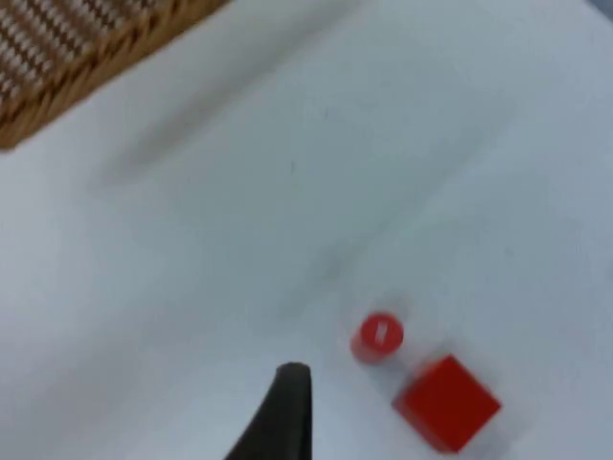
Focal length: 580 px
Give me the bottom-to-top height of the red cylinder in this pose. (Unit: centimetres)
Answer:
about 5.8cm
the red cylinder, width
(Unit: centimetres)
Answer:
about 2.8cm
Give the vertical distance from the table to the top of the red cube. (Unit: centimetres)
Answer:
about 5.0cm
